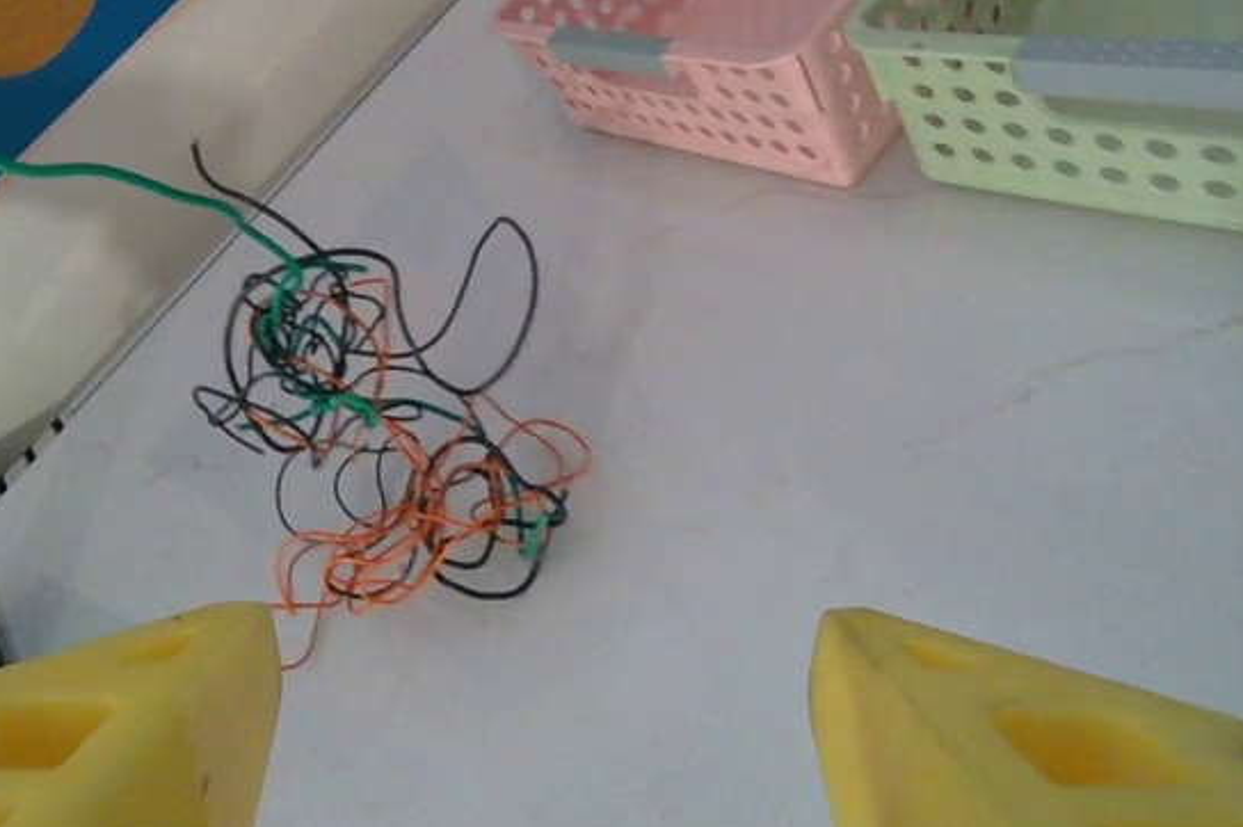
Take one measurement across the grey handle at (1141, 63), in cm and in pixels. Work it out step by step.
True size ≈ 1.6 cm
Edge pixels: (1140, 104), (1142, 42)
Size in pixels = √((1142 − 1140)² + (104 − 42)²) = 62 px
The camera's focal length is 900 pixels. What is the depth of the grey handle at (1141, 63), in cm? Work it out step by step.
Depth = focal length × true size / size in pixels = 900 × 1.6 / 62 = 23.2 cm
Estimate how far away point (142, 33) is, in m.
0.70
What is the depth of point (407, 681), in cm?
34.6
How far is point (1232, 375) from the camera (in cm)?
25.8
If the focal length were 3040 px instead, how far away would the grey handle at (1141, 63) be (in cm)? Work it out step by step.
Depth = focal length × true size / size in pixels = 3040 × 1.6 / 62 = 78.5 cm
